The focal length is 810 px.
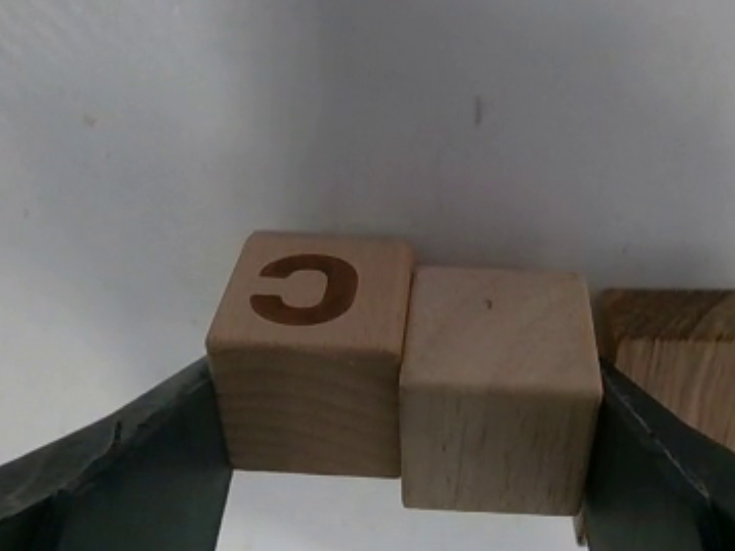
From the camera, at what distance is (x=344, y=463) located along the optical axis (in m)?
0.134

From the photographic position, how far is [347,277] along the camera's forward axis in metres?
0.133

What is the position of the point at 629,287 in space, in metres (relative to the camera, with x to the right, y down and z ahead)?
(0.048, 0.002, 0.145)

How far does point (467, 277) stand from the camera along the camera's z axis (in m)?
0.138

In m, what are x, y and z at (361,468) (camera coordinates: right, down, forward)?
(-0.001, 0.032, 0.134)

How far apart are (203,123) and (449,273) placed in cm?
4.8

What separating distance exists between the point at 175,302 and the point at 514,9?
8.2 cm

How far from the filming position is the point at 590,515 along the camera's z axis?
0.128m

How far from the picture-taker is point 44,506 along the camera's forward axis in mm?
82

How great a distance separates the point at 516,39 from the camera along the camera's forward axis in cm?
12.0

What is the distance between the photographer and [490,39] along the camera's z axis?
12.1cm

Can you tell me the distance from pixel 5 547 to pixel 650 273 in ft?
0.365

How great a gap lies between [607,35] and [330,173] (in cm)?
5.0

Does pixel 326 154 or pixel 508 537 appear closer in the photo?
pixel 326 154

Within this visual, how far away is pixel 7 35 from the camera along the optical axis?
127 mm

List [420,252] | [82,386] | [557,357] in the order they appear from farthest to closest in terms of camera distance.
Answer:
[82,386]
[420,252]
[557,357]

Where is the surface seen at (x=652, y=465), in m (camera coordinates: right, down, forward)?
(0.033, 0.022, 0.092)

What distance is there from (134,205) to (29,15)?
3.4 cm

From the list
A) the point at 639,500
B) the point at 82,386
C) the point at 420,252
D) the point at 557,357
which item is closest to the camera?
the point at 639,500

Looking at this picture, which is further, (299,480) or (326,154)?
(299,480)

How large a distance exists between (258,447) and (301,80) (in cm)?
6.0

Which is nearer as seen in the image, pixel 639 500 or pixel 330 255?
pixel 639 500

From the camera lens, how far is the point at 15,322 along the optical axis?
0.161 metres
